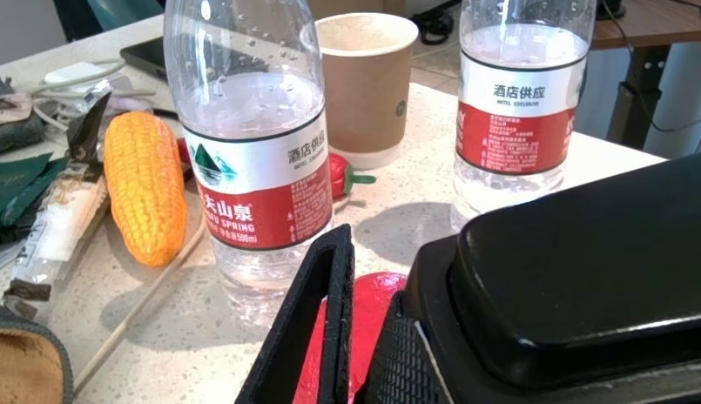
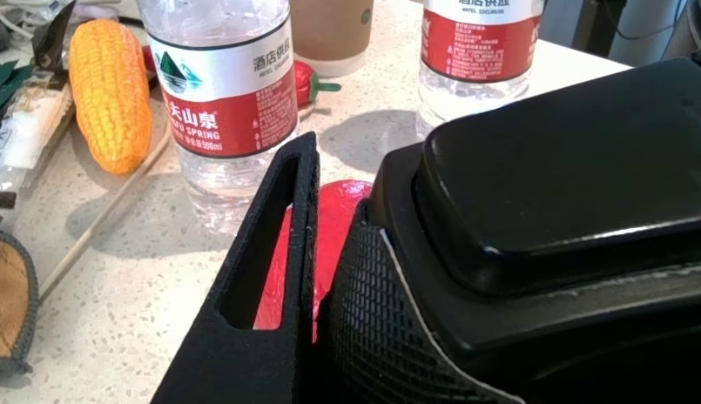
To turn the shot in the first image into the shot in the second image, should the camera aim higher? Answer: no
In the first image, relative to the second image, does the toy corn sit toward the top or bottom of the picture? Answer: bottom
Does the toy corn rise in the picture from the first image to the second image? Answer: yes
